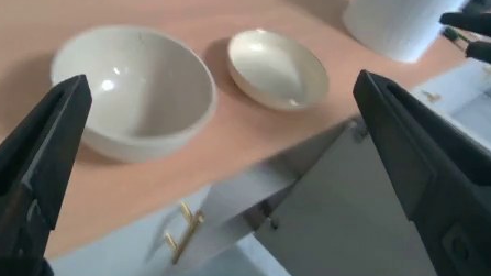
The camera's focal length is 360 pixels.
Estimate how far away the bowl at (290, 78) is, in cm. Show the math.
Physical span ≈ 13.3 cm
Edges: (229, 47), (324, 95)
Span in pixels = √((324 - 229)² + (95 - 47)²) = 106 px
Depth = focal length × physical span / span in pixels = 360 × 13.3 / 106 = 45.2 cm
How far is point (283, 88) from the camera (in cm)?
44.5
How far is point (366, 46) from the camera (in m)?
0.61
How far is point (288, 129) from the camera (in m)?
0.39
